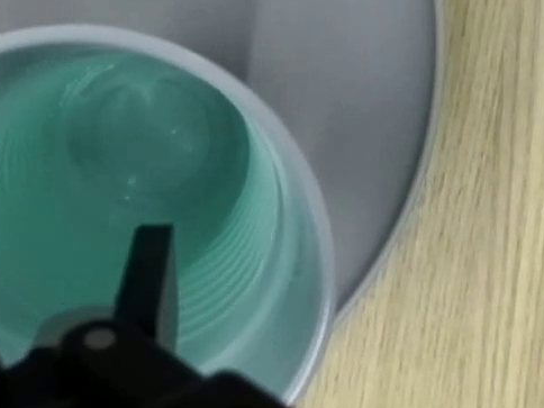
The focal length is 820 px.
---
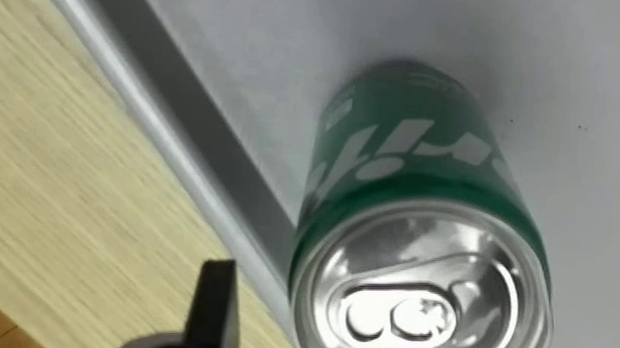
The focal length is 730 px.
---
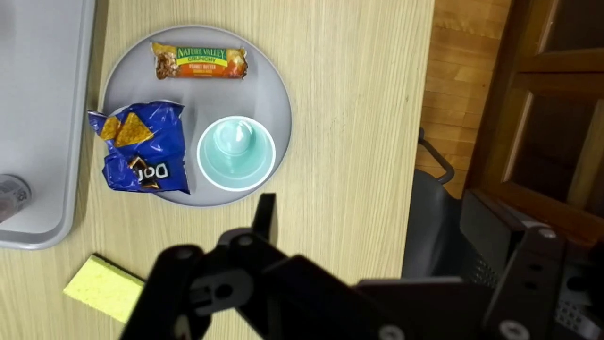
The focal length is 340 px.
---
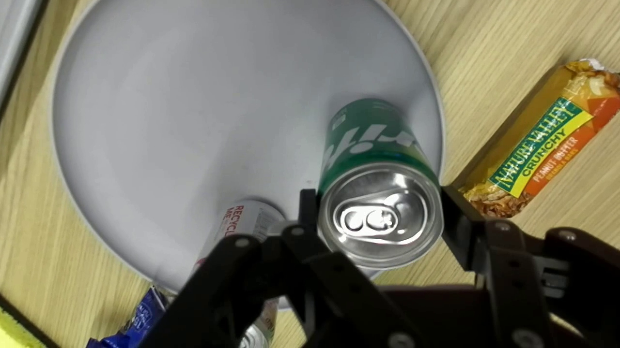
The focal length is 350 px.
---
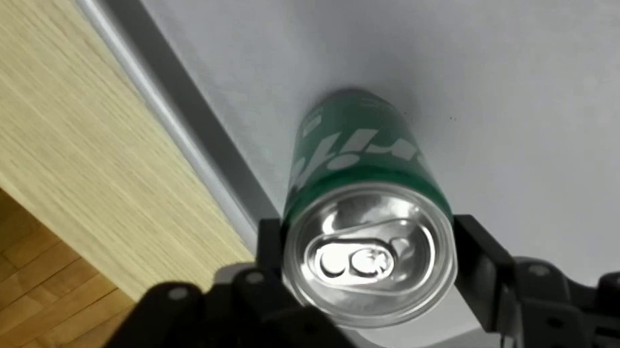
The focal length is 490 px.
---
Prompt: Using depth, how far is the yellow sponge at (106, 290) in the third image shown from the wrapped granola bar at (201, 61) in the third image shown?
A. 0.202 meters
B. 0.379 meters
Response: B.

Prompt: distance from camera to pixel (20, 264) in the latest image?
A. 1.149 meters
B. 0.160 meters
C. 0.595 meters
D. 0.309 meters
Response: A.

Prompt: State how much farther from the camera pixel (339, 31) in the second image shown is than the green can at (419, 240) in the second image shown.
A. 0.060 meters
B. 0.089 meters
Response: B.

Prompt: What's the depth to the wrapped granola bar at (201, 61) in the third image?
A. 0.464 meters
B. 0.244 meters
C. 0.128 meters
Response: A.

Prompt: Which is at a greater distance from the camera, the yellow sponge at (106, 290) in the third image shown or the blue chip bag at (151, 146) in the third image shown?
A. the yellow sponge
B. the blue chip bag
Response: A.

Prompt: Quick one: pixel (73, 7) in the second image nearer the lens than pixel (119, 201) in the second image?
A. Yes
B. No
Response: A.

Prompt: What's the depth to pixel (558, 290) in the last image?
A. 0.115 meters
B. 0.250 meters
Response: A.

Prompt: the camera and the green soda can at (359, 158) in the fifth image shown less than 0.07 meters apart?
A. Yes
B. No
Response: B.

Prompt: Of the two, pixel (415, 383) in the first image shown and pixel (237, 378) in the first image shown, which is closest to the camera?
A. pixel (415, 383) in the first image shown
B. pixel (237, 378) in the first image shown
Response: B.

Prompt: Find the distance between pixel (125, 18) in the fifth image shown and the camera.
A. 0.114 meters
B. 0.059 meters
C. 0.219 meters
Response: C.

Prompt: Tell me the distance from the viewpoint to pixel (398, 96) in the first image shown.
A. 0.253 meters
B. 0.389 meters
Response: A.

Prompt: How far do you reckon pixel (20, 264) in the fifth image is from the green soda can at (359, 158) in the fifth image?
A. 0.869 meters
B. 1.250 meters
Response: B.

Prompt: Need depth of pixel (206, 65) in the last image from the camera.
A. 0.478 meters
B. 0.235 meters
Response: B.

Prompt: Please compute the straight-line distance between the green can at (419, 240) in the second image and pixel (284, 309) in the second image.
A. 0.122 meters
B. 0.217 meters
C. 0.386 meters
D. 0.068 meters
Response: A.

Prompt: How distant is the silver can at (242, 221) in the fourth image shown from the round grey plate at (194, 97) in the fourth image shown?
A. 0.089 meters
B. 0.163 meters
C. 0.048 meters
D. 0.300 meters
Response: A.

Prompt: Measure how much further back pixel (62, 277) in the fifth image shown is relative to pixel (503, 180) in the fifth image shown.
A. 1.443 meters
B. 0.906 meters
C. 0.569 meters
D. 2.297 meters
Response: B.

